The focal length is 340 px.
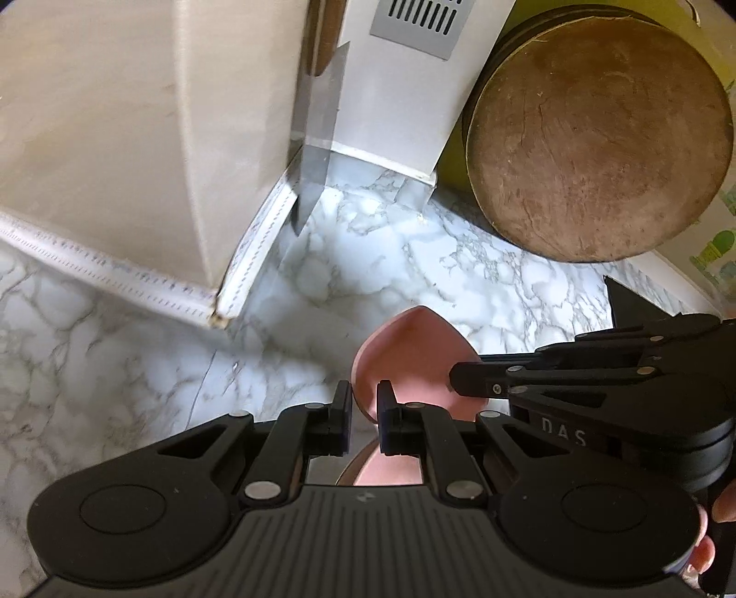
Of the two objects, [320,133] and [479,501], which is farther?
[320,133]

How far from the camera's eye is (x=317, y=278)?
354mm

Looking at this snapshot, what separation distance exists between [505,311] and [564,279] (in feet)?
0.512

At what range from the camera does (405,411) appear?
0.357 feet

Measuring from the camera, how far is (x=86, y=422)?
22.0cm

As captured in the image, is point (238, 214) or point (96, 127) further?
point (238, 214)

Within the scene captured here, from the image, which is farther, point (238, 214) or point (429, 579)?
point (238, 214)

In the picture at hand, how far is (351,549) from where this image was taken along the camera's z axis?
0.044 metres

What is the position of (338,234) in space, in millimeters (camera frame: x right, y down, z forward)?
(-29, -83, 390)

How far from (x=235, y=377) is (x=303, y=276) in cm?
12.5

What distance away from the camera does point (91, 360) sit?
0.812 feet

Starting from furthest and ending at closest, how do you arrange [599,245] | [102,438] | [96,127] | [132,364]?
[599,245] → [132,364] → [102,438] → [96,127]

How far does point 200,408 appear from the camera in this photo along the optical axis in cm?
26.1

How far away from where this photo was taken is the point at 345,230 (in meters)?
0.396

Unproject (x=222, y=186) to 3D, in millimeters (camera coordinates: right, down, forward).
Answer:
(-86, -73, 189)

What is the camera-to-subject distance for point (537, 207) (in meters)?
0.389

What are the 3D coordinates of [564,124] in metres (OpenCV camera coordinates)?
(0.209, -0.190, 0.277)

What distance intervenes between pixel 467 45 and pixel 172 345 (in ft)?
1.304

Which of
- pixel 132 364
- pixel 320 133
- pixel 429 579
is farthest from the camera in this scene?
pixel 320 133

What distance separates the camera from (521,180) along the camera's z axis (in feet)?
1.174

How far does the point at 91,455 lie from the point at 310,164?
0.345 metres

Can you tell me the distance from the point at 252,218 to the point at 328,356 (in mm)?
141

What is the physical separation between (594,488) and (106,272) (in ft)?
1.075
